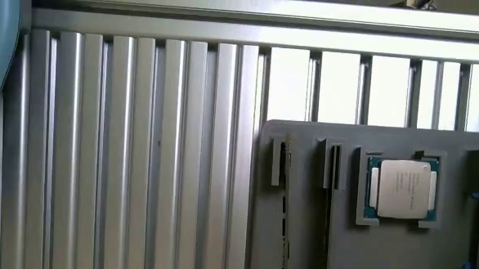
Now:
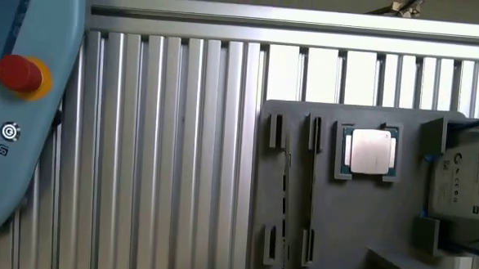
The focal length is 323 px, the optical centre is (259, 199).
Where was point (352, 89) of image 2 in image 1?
[378, 104]
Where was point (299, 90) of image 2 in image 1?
[309, 105]
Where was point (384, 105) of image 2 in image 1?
[419, 125]
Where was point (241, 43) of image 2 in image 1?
[234, 46]
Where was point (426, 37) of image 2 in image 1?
[473, 37]
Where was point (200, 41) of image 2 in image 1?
[180, 43]
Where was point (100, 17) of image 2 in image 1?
[49, 12]
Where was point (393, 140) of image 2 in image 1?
[433, 174]
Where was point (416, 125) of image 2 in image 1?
[462, 153]
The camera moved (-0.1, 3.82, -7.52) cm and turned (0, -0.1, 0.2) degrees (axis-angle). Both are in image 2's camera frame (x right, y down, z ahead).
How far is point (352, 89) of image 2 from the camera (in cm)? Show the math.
In image 1: (378, 104)
Lens distortion: small
With the camera's turn undone = (378, 104) rotated by (0, 0.1, -0.2) degrees = (378, 104)
Parallax in x = 378 - 352 = 26 px
Pixels from centre = 378 - 259 = 119 px
Depth = (focal length * move right - pixels from centre * move ahead) / parallax = (323 * (-0.1) - 119 * (-7.52)) / 26 = (-32.3 - (-894.88)) / 26 = 862.58 / 26 = 33.2 cm
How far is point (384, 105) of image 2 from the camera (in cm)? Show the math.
In image 1: (419, 125)
Lens distortion: small
With the camera's turn undone = (419, 125) rotated by (0, 0.1, -0.2) degrees = (419, 124)
Parallax in x = 419 - 384 = 35 px
Pixels from centre = 419 - 259 = 160 px
Depth = (focal length * move right - pixels from centre * move ahead) / parallax = (323 * (-0.1) - 160 * (-7.52)) / 35 = (-32.3 - (-1203.2)) / 35 = 1170.9 / 35 = 33.5 cm
